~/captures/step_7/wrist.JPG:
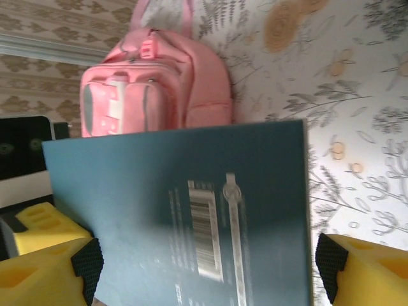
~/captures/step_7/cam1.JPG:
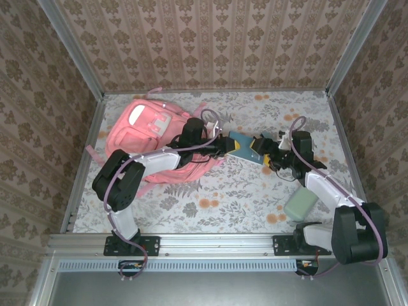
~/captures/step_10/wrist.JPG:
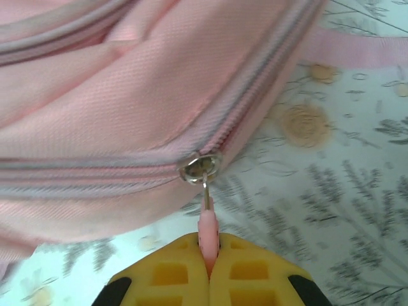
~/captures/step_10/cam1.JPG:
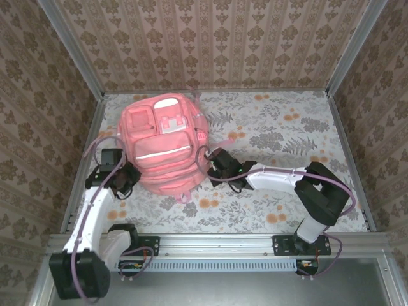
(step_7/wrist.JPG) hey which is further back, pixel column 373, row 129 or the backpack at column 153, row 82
The backpack at column 153, row 82 sits farther back.
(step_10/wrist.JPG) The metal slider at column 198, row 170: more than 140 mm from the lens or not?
no
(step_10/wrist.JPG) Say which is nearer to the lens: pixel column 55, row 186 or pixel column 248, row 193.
pixel column 55, row 186
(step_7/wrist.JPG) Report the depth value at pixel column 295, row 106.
The depth is 221 mm.
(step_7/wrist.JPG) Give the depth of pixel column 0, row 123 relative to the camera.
Its depth is about 160 mm.
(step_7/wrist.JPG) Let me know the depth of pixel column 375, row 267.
Depth: 64 mm.
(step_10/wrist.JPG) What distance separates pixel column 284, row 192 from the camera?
Depth: 143 mm.
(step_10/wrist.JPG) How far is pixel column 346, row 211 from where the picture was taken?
It's 138 mm away.
